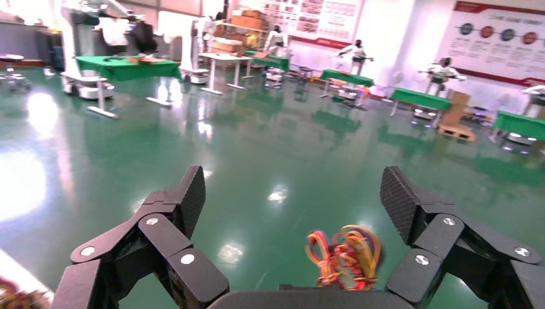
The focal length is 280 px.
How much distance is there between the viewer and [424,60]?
5648 millimetres

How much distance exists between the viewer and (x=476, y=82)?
217.92 inches

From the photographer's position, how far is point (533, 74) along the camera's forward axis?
5.30 m

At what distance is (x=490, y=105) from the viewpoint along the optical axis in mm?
5586

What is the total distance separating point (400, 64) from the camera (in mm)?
5776

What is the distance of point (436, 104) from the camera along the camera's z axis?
15.261 feet

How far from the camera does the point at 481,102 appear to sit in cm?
561.6

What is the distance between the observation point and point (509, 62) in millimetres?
5351

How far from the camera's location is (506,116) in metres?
4.85
